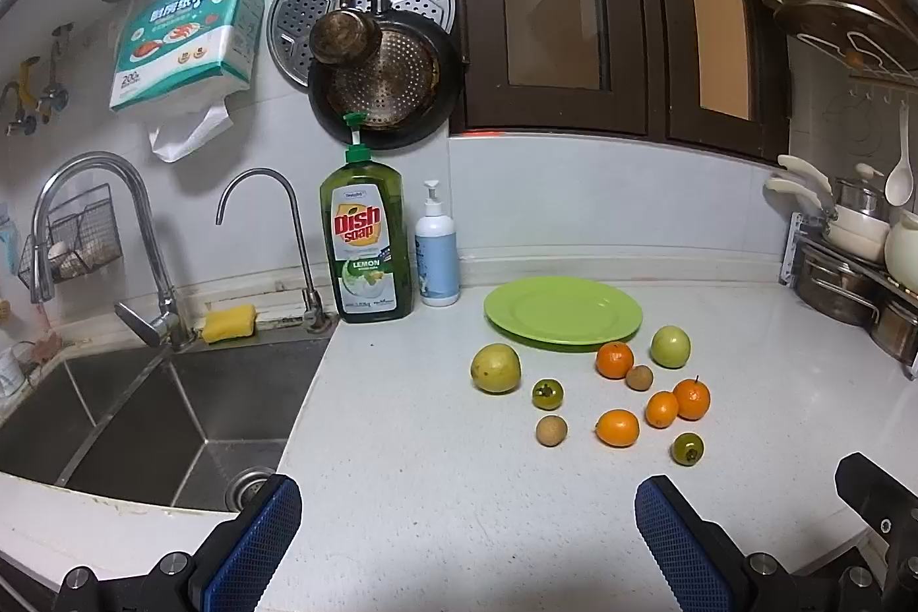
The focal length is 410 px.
Query: Compare the depth of the dish soap bottle at pixel (x=368, y=245) and the yellow-green pear. Which is farther?
Result: dish soap bottle
Query: Compare the depth of the green apple and the white pump bottle at pixel (x=437, y=258). Which is farther?
Result: white pump bottle
Query: will need to grip the yellow-green pear, how wide is it
(Unit: inches) Number only.
Result: 2.0
Query: How far does the green plate lie from the point of view of this shot in inches? Number only.
Result: 22.2
Query: depth from camera for the double sink
(Unit: inches) Number only.
Result: 18.7
